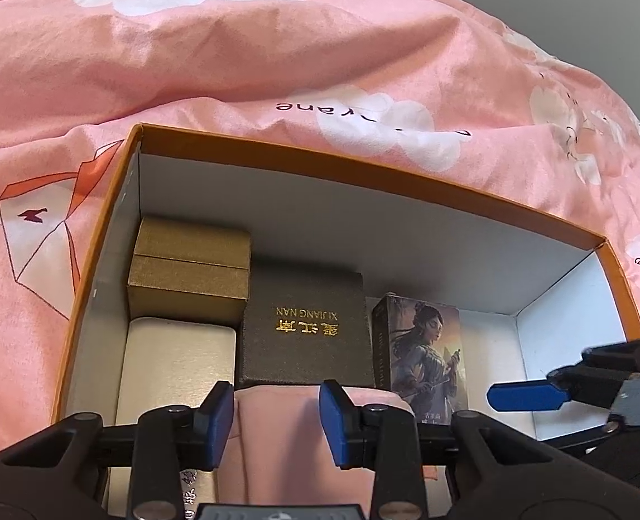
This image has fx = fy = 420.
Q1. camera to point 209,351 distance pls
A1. That's 20.0 centimeters.

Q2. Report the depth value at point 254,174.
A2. It's 18.8 centimeters away.

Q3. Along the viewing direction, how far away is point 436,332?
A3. Its depth is about 26.2 centimeters.

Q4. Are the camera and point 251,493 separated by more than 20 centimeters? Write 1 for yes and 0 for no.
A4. 0

